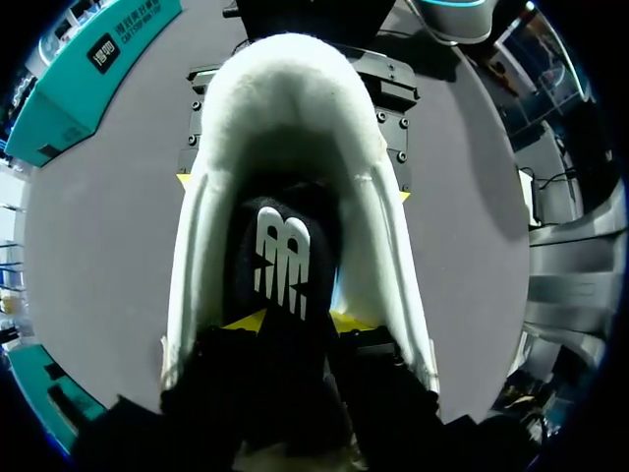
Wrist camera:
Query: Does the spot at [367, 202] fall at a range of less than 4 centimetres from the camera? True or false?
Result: False.
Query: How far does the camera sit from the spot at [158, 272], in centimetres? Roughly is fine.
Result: 14 centimetres.
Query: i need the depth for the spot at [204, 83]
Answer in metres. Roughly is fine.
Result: 0.08 metres.
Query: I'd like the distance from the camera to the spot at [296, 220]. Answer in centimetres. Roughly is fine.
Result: 11 centimetres.
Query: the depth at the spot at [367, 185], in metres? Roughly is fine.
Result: 0.06 metres.
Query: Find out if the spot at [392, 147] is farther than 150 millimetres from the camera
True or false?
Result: False.
